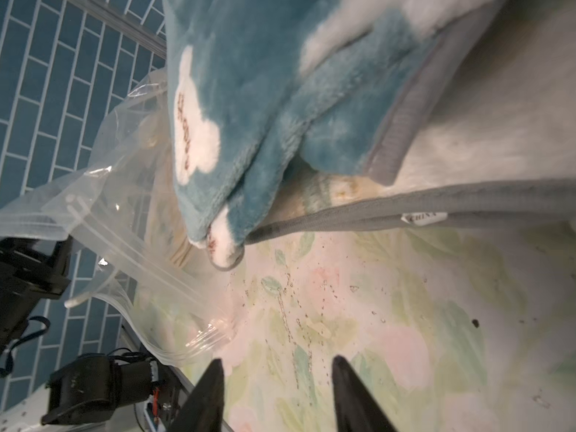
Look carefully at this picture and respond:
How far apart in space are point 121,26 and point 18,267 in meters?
0.70

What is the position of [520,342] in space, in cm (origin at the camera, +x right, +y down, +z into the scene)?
(12.9, 6.6, 14.5)

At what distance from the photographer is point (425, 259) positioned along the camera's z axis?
0.18 m

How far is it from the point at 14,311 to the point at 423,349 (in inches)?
15.40

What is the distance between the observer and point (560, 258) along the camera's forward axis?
14.1cm

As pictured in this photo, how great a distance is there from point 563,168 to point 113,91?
0.87 metres

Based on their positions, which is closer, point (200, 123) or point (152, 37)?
point (200, 123)

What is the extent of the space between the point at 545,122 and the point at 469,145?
0.02 metres

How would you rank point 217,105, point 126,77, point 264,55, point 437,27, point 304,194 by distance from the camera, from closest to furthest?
point 437,27
point 264,55
point 217,105
point 304,194
point 126,77

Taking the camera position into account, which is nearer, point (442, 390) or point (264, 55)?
point (264, 55)

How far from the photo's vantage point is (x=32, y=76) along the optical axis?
55.1 cm

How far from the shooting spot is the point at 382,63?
0.08 metres

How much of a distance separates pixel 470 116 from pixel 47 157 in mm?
805

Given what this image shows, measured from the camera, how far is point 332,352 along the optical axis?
0.721 ft

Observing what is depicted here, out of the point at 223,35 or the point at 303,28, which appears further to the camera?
the point at 223,35

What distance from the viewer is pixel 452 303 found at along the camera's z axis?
0.553ft

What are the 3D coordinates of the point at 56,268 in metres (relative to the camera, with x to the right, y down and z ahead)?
(-0.279, 0.059, 0.278)

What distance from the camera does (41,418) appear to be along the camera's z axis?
0.32 m

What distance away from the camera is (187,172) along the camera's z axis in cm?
14.6

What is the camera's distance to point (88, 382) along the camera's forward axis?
346 mm

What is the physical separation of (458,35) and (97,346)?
2.894ft

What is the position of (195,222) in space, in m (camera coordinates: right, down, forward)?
(-0.058, 0.004, 0.152)

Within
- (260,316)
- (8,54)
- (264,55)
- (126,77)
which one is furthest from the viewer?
(126,77)
